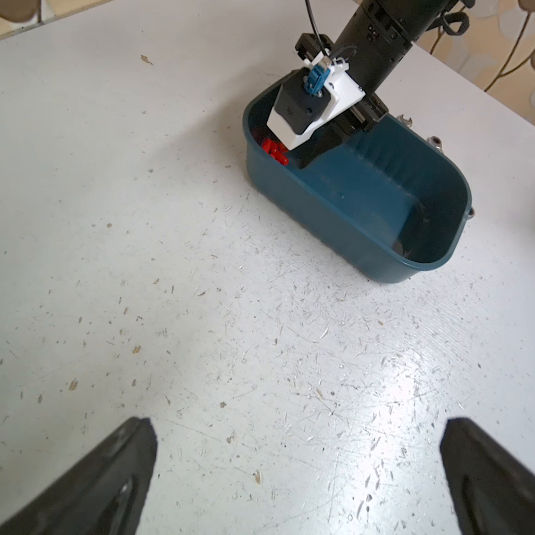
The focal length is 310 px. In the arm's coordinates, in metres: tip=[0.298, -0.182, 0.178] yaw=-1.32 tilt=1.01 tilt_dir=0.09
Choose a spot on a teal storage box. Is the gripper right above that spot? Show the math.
Teal storage box: at (381, 197)
Where the gripper would land: (247, 439)
Gap right in the picture ≈ 0.149 m
Gap up in the picture ≈ 0.251 m
Picture right, in the arm's axes = (cos(yaw), sin(yaw)) = (cos(-1.32), sin(-1.32)) = (0.248, -0.969)
Picture up, in the arm's axes = (-sin(yaw), cos(yaw)) = (0.969, 0.248)
Move = gap right × picture right + gap up × picture up = 0.149 × (0.248, -0.969) + 0.251 × (0.969, 0.248) = (0.280, -0.082) m
Goal = tip + move = (0.298, -0.182) + (0.280, -0.082) = (0.578, -0.264) m
Distance to move = √(0.280² + (-0.082)²) = 0.292 m
Lined up (within 0.02 m)? 0.292 ≥ 0.02, so no
